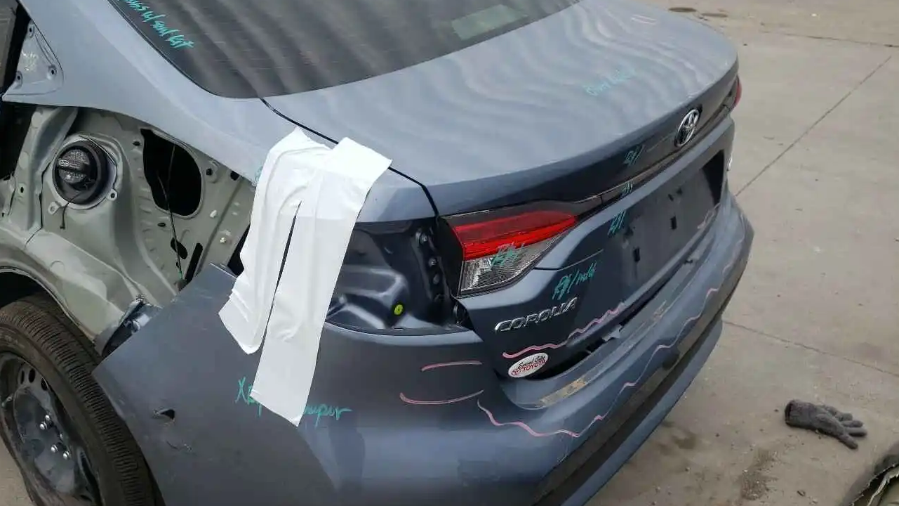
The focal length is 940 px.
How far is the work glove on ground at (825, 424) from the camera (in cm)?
297.9
